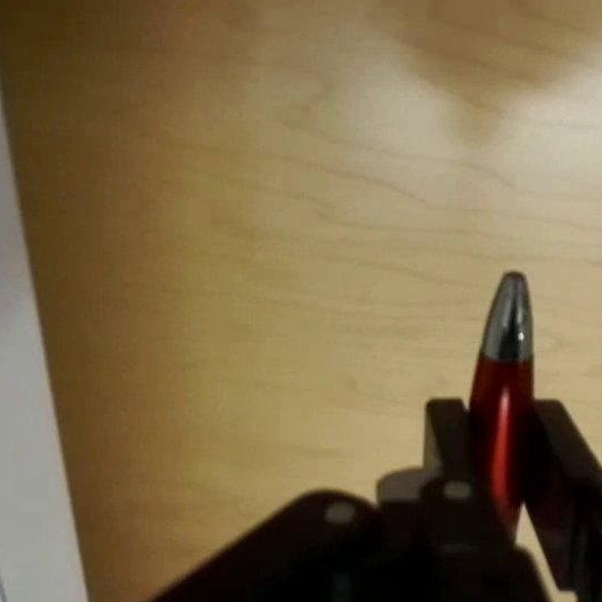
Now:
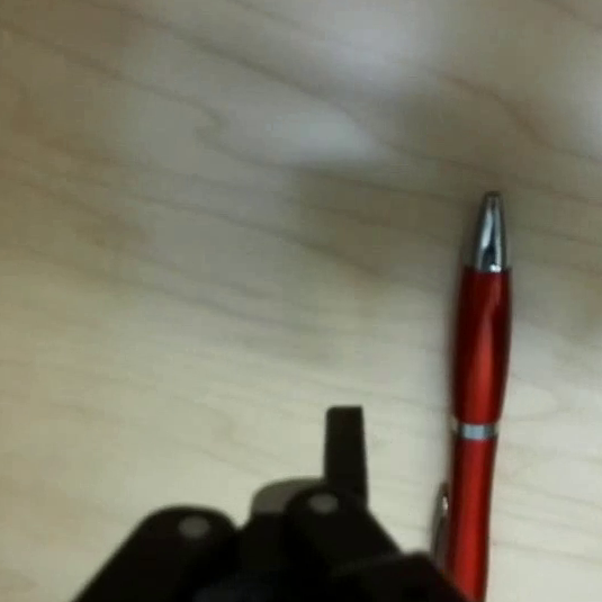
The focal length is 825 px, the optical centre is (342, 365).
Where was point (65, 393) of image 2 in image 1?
[252, 375]
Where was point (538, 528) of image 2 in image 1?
hidden
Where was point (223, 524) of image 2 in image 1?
on the gripper
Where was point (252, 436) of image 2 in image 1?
[368, 386]
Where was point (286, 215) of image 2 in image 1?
[373, 253]
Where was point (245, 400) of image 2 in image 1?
[362, 365]
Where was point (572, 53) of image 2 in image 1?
[527, 141]
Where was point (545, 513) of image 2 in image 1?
hidden
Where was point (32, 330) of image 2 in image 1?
[229, 339]
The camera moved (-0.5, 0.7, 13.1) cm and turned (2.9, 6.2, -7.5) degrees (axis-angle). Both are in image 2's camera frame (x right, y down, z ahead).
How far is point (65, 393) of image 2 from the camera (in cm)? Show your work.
Same point in image 1: (252, 375)
Lens distortion: small
Without the rotation = (252, 375) rotated by (-2.9, -6.2, 7.5) degrees = (157, 399)
Shift in x = 157 - 65 = 92 px
Pixels from centre = 157 - 342 = -185 px
Depth = (focal length * move right - pixels from centre * move ahead) / shift = (825 * (-0.5) - (-185) * 13.1) / 92 = (-412.5 - (-2423.5)) / 92 = 2011 / 92 = 21.9 cm
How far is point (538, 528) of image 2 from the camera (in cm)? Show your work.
Same point in image 1: hidden, so can't triangulate
Depth: about 22.9 cm
